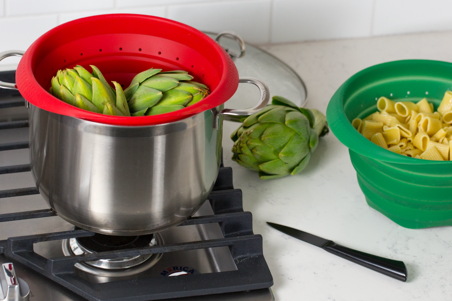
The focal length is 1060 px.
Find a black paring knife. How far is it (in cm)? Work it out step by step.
Location: (349, 252)
Edges: (266, 223), (405, 274)
Size in the image = √((405 - 266)² + (274 - 223)²) = 148 px
Real size ≈ 16.6 cm
Depth = focal length × real size / size in the image = 1060 × 16.6 / 148 = 118.9 cm
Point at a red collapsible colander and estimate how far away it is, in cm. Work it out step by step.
Location: (126, 60)
Edges: (19, 62), (234, 64)
Size in the image = √((234 - 19)² + (64 - 62)²) = 215 px
Real size ≈ 24.2 cm
Depth = focal length × real size / size in the image = 1060 × 24.2 / 215 = 119.3 cm
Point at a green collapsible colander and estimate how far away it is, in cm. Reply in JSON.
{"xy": [418, 176], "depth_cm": 119.0}
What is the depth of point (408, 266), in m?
1.20
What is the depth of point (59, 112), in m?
1.05
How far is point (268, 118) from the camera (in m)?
1.27
